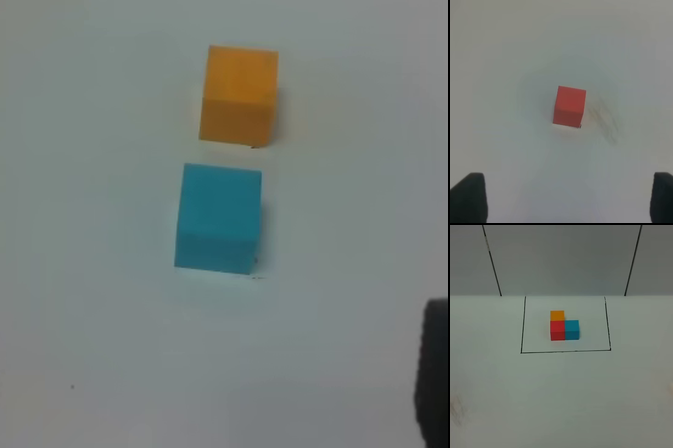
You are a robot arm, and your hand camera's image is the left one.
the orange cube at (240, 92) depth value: 41.4 cm
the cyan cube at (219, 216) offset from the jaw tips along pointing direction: 22.6 cm
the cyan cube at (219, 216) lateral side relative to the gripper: right
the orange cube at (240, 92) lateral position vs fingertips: right 4.9 cm
